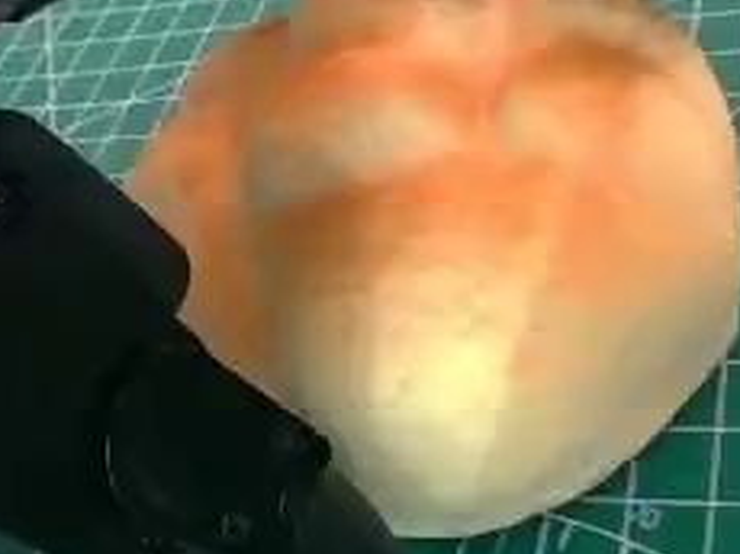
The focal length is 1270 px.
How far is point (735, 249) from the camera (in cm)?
14.7
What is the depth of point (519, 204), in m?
0.13
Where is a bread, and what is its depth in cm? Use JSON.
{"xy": [448, 188], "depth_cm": 13.2}
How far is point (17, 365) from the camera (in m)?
0.08
